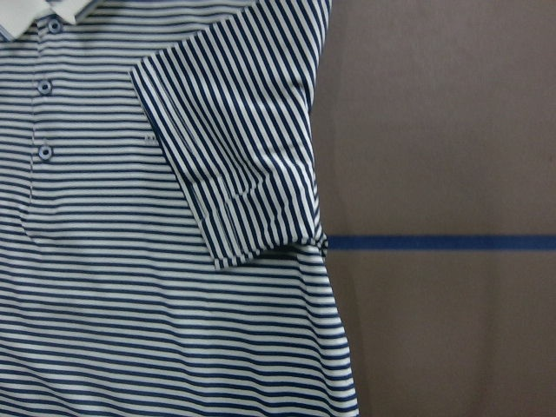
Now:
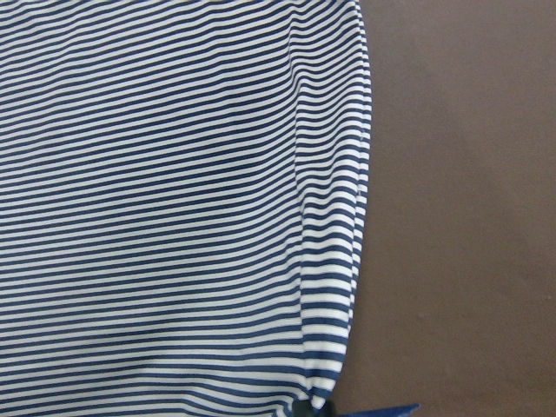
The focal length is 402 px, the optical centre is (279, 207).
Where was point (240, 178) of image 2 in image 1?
out of view
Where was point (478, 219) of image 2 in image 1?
out of view
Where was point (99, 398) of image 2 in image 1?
out of view
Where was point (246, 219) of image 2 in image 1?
out of view
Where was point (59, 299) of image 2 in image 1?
out of view
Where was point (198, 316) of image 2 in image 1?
out of view
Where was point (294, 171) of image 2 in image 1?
out of view
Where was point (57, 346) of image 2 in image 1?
out of view
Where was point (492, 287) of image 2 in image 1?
out of view
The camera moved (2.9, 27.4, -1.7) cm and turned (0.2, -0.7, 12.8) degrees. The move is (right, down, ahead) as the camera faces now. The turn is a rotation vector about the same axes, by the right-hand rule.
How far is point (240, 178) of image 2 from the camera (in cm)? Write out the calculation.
Match in image 1: out of view, so can't triangulate
Depth ≈ 27.8 cm
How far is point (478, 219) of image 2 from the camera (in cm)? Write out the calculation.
Match in image 1: out of view, so can't triangulate
Depth ≈ 25.0 cm
